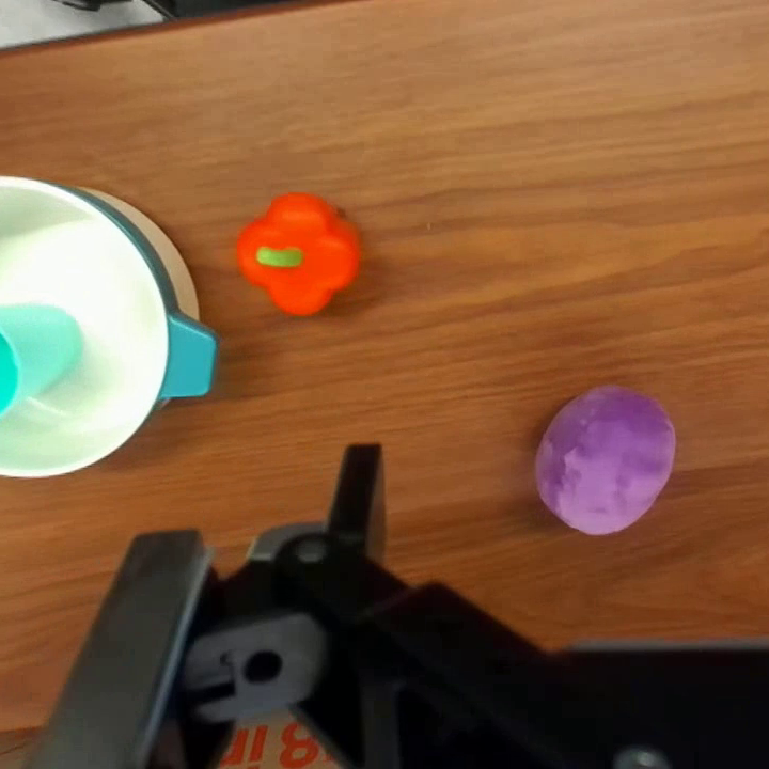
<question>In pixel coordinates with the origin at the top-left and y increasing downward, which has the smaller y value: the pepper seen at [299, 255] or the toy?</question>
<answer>the pepper</answer>
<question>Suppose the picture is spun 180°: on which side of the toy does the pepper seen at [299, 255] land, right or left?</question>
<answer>right</answer>
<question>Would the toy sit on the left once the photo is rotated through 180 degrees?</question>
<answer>yes</answer>
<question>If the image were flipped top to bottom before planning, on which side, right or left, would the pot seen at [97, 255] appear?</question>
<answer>left</answer>
